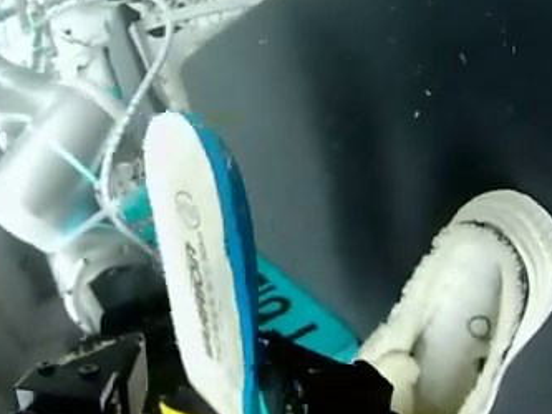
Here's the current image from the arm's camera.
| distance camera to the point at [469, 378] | 203 millimeters |
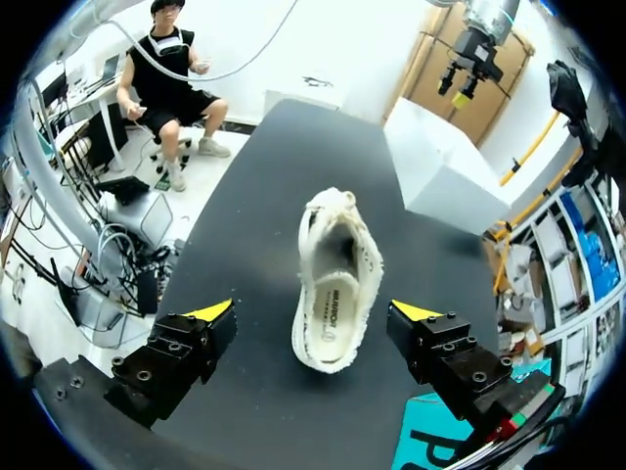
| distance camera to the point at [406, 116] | 463 millimeters |
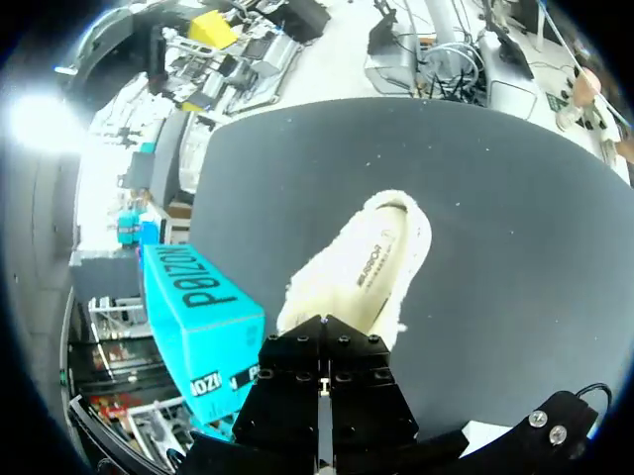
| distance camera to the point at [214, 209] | 461 millimeters |
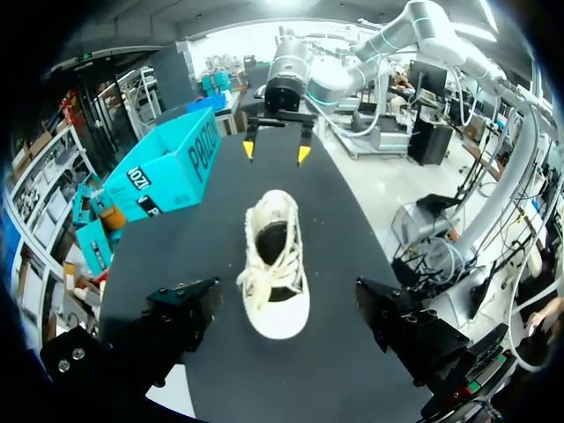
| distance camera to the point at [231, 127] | 1287 millimeters |
